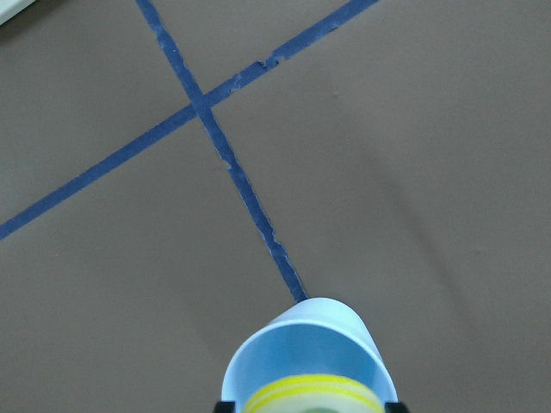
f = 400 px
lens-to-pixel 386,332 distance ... 24.4 centimetres.
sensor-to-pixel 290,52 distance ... 25.2 centimetres.
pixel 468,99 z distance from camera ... 23.2 centimetres.
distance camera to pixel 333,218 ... 24.9 centimetres.
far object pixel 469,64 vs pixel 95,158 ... Pixel 95,158.
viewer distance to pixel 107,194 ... 28.0 centimetres.
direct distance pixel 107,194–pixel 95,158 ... 2.7 centimetres.
